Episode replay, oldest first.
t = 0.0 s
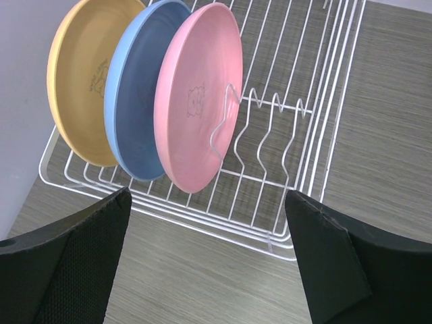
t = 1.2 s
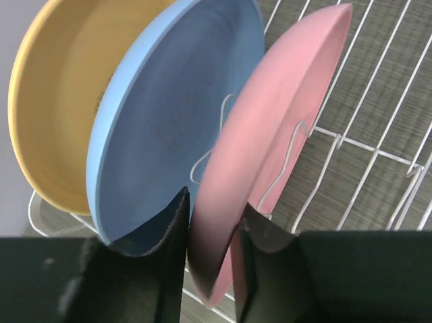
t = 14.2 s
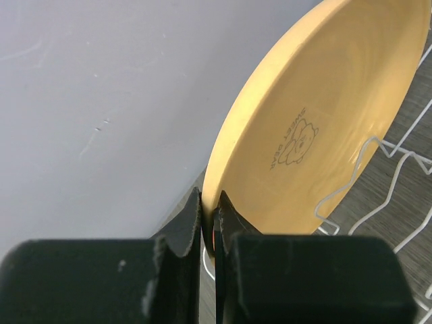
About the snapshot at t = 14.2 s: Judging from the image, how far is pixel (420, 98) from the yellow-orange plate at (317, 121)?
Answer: 0.171 m.
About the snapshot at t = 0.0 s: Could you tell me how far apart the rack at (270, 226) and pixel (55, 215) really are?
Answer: 0.325 m.
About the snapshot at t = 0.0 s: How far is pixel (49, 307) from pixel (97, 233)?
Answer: 0.033 m.
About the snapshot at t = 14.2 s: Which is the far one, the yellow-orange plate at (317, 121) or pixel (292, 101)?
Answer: The yellow-orange plate at (317, 121).
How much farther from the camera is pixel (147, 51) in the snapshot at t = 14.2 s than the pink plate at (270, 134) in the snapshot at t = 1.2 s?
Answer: 0.206 m.
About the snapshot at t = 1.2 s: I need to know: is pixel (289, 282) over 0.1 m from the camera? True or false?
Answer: False.
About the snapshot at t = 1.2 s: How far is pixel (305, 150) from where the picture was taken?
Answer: 0.279 m.
